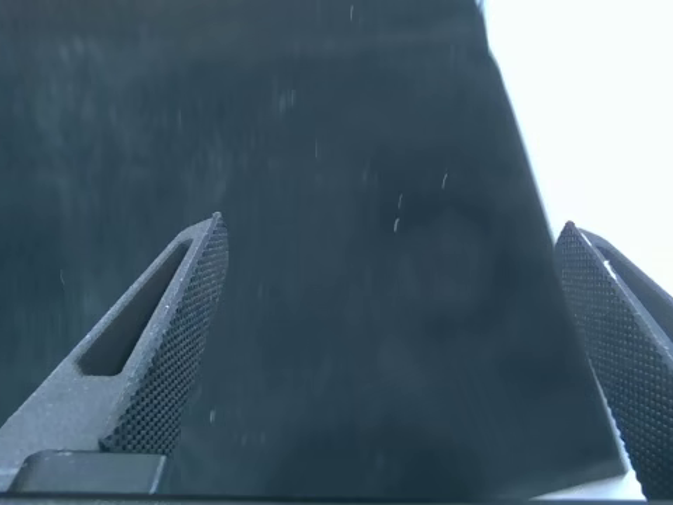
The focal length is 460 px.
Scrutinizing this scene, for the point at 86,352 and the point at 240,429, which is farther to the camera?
the point at 240,429

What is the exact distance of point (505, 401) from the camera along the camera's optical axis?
0.325 m

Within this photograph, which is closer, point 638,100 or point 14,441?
point 14,441

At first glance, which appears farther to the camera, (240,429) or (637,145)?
(637,145)

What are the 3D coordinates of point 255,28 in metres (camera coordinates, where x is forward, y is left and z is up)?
(0.372, 0.065, 0.181)

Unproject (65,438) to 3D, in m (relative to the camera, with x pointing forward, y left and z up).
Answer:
(0.071, 0.041, -0.028)

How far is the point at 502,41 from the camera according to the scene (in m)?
0.401

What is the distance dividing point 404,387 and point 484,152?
201 mm

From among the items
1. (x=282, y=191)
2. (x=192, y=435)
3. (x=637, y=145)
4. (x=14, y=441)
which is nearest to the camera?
(x=14, y=441)

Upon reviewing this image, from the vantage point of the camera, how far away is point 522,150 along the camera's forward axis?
1.238ft

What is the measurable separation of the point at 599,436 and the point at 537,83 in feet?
0.971

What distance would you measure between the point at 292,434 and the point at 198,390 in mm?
68

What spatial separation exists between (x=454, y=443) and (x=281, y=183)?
0.226 m

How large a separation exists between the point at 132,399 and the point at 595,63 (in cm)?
47.3

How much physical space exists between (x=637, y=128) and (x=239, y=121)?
34.9cm

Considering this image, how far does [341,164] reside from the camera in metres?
0.354

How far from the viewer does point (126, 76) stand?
348 mm

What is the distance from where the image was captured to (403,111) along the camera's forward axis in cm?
37.2

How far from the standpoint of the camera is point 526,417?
32.4 centimetres

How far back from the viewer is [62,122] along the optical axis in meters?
0.334

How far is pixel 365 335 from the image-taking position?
0.325 m

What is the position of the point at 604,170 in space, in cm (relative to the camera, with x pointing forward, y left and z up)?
(38.3, -23.3, 7.1)

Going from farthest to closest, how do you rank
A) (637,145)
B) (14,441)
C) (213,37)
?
1. (637,145)
2. (213,37)
3. (14,441)
